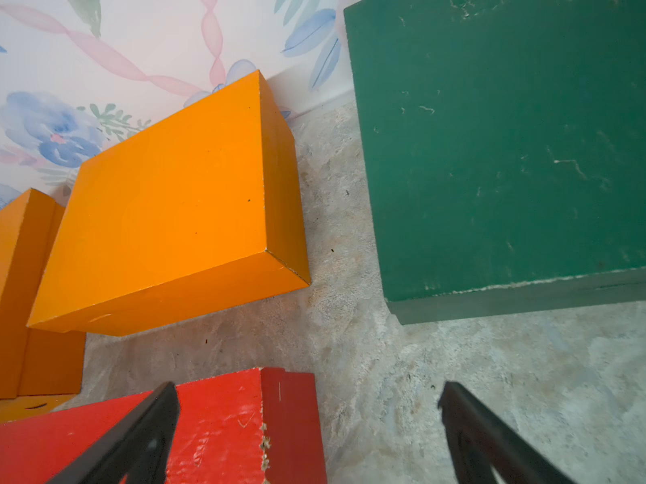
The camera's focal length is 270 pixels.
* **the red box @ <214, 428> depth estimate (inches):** 8
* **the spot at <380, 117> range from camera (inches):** 10
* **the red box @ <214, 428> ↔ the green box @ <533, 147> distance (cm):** 30
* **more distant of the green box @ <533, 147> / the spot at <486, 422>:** green box @ <533, 147>
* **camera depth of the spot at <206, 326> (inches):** 15
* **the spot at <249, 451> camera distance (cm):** 18
